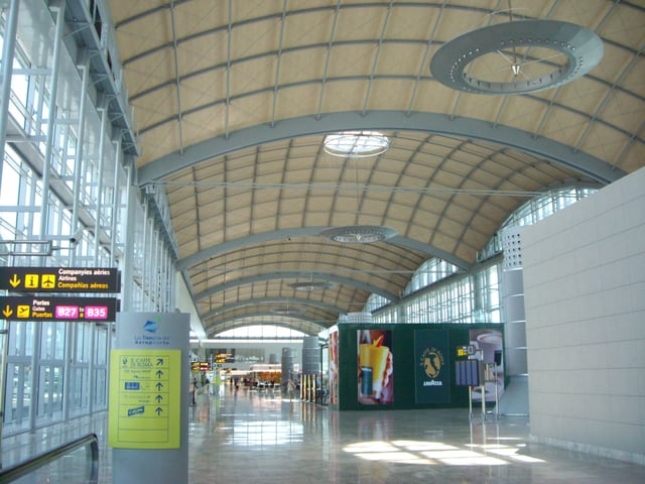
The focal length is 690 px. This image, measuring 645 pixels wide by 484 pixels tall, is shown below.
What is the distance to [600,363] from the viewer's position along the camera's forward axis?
657 inches

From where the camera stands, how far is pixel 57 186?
26328mm

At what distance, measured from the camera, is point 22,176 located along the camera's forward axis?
77.6 ft

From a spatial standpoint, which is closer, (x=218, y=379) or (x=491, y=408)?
(x=491, y=408)

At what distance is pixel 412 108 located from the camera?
1483 inches

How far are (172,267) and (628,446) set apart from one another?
4663cm

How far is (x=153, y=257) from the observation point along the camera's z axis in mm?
44344

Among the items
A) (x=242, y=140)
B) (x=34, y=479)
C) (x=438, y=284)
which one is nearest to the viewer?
(x=34, y=479)

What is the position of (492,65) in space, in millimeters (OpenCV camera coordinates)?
(8214, -8556, 33375)

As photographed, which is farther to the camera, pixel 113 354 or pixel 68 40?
pixel 68 40

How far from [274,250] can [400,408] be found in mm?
38930

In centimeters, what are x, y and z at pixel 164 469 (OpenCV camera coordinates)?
(-249, 359, 1090)

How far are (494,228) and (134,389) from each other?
2001 inches

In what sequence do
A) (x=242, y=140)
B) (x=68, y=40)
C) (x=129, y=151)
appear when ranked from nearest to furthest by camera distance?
(x=68, y=40) < (x=129, y=151) < (x=242, y=140)

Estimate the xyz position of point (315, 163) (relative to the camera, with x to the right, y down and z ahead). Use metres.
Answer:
(-0.48, -5.66, 50.03)

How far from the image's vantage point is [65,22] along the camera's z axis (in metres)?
19.7

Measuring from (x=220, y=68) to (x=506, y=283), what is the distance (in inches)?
654

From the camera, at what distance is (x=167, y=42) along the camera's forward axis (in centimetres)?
2827

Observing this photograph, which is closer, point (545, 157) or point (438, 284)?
point (545, 157)

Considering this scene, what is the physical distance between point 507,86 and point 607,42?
35.2 ft

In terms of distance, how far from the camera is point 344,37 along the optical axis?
32.5 m

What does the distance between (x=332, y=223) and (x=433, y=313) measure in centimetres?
1948

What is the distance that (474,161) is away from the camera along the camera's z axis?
160 feet
